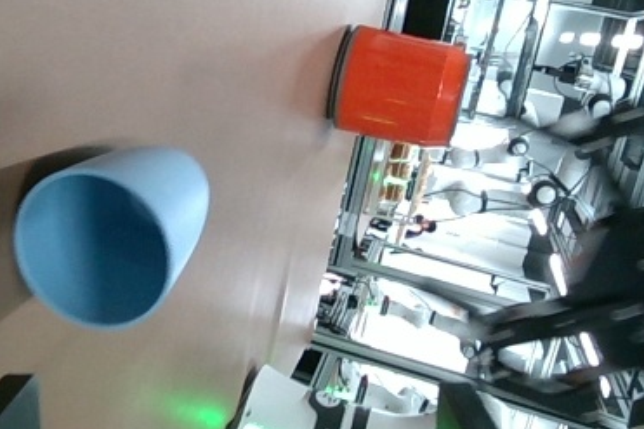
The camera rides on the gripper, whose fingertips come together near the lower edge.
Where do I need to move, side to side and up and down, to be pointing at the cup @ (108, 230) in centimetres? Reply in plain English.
Before approaching the cup @ (108, 230), the arm must first move 8.6 centimeters to the left and 0.7 centimeters up.
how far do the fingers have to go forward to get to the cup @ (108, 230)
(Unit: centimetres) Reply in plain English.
Along the gripper's pointing direction, the cup @ (108, 230) lies ahead of the fingertips by 21.2 centimeters.
